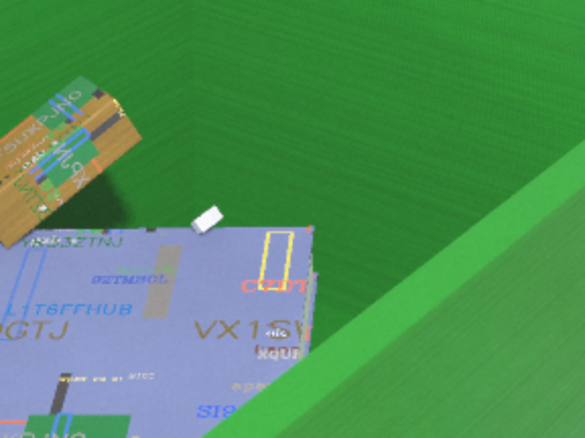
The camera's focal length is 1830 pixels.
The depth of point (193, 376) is 59.4 centimetres.
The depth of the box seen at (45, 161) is 65.3 centimetres.
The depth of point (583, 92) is 71.2 centimetres.
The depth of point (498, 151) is 74.8 centimetres.
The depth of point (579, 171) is 49.8 centimetres.
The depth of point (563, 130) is 72.5 centimetres.
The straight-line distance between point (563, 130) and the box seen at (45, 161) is 20.9 centimetres.
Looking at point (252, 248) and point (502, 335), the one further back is point (252, 248).
